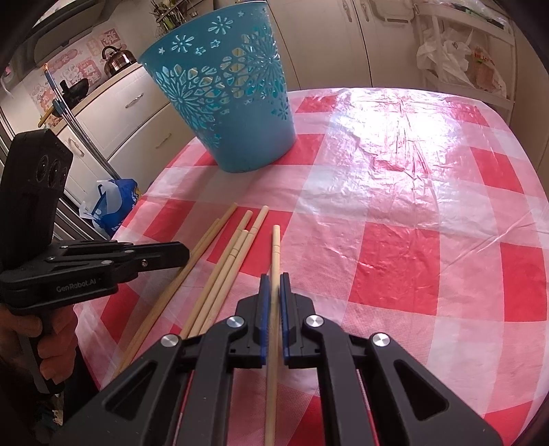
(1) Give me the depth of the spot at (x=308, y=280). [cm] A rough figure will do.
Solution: About 13 cm from the camera.
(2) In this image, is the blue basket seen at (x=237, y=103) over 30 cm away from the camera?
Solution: Nope.
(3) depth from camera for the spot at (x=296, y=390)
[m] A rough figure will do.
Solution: It's roughly 0.09 m from the lens.
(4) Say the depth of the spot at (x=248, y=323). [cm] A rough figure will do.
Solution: Around 8 cm.
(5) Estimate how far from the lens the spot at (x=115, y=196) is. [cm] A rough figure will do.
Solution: Looks like 56 cm.
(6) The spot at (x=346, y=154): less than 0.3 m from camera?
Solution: Yep.
